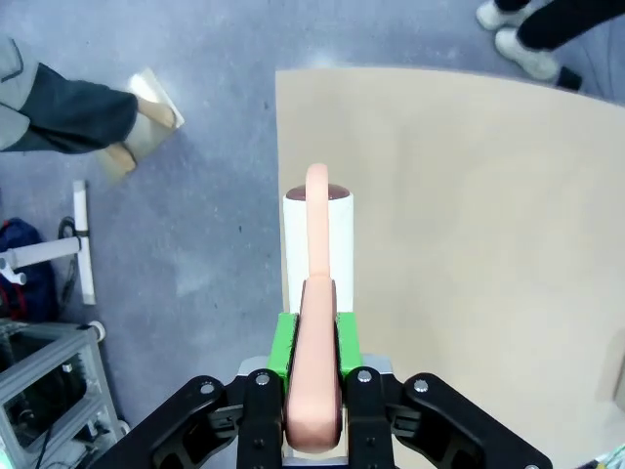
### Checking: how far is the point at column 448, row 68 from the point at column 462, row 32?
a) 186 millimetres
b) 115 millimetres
a

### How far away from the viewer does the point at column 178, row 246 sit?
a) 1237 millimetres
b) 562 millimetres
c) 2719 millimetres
a

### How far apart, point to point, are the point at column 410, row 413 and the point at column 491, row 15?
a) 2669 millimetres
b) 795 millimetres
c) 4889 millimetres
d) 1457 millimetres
d

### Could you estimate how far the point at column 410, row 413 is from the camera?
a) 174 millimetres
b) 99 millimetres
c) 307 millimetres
b

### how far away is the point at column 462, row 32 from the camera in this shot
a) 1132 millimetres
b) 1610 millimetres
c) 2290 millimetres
a

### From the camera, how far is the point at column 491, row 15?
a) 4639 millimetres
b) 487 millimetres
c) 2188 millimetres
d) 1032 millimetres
d

